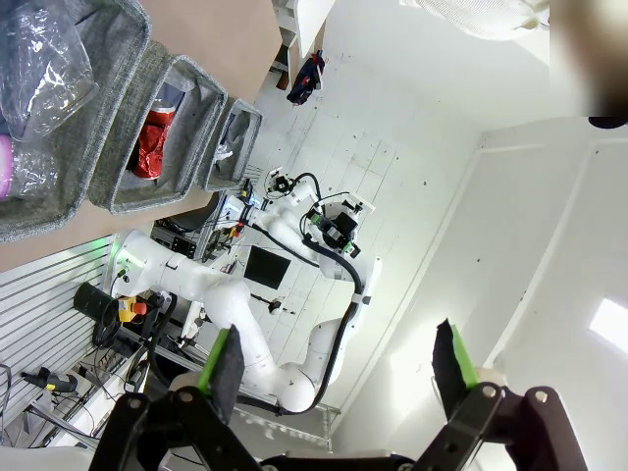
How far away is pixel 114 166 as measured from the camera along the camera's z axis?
37.0 cm

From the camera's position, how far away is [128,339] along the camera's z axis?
1104 millimetres

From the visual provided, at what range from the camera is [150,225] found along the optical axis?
1028 millimetres

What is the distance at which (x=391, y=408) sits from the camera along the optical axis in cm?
314.6

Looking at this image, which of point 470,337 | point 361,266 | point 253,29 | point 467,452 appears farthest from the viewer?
point 470,337

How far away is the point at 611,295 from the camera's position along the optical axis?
4.517 ft

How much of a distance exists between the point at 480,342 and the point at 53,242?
2.613 meters

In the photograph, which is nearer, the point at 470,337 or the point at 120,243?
the point at 120,243

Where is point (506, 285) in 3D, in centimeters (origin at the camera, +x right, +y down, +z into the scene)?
(137.9, 32.3, 234.0)

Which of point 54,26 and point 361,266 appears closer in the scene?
point 54,26

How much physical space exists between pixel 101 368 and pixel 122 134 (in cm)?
90.7

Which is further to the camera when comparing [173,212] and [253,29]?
[173,212]

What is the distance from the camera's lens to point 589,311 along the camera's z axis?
1505mm

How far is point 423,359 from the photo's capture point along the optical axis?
10.004ft

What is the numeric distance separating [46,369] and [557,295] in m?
2.408

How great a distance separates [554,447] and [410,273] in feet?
13.178

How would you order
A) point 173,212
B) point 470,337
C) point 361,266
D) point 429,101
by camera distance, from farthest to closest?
1. point 429,101
2. point 470,337
3. point 361,266
4. point 173,212

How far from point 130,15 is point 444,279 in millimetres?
3472

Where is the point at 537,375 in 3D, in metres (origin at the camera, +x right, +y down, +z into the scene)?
(1.277, 0.783, 1.694)

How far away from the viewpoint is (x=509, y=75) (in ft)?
7.279

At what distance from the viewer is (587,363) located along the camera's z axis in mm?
1378

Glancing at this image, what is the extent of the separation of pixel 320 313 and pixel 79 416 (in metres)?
3.315

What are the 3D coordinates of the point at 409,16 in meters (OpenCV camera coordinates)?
(0.655, -1.604, 2.134)
